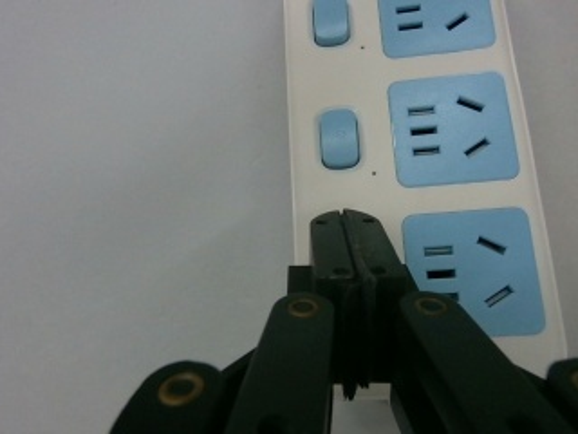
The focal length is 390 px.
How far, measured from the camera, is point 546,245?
0.335 feet

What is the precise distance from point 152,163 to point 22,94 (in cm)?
7.5

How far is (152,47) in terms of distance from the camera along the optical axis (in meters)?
0.176

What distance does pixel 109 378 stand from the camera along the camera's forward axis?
0.147 meters

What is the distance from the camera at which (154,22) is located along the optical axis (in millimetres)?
179

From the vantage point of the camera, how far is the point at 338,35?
4.94 inches

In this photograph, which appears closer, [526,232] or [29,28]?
[526,232]

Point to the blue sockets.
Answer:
(452, 129)

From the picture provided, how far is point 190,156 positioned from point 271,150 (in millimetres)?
34

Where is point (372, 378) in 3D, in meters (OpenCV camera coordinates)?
(0.017, 0.032, 0.077)

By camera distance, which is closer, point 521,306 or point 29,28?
point 521,306

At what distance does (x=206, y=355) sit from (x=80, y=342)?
5.0 cm

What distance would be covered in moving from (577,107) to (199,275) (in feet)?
0.502

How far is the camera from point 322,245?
8.5cm

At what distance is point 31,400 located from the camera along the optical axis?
0.150 meters

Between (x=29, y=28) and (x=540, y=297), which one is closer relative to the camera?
(x=540, y=297)

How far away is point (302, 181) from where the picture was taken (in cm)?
12.0

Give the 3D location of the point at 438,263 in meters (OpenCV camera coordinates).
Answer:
(0.041, 0.013, 0.106)
